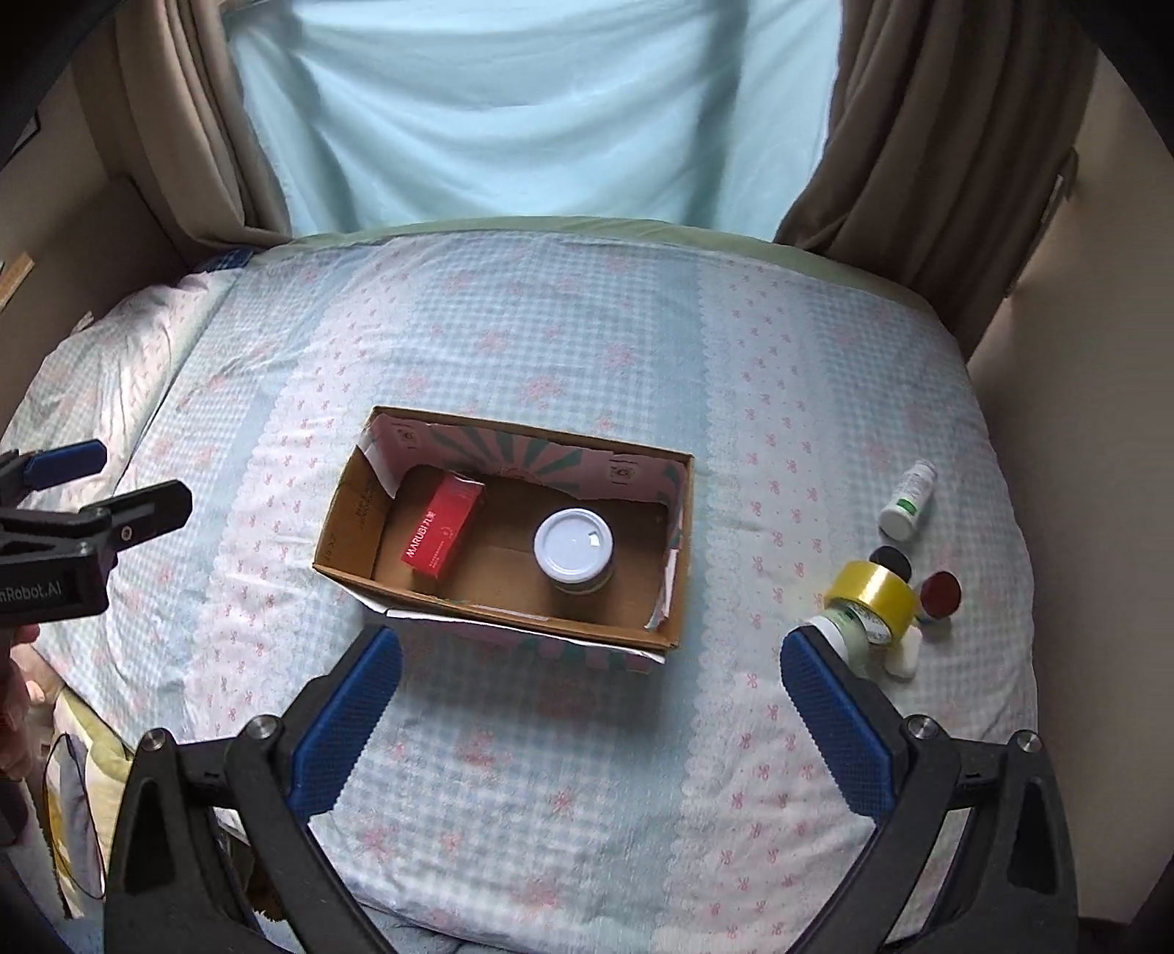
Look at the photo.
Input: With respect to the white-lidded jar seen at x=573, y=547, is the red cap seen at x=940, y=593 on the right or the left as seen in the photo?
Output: right
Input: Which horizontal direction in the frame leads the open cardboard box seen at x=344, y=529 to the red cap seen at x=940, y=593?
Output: right
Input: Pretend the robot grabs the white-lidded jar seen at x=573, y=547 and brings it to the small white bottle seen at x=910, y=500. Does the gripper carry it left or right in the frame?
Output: right
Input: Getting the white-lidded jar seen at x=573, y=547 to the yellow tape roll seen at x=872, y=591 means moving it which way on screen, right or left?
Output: right
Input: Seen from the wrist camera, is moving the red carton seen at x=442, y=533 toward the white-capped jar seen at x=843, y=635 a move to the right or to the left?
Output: right
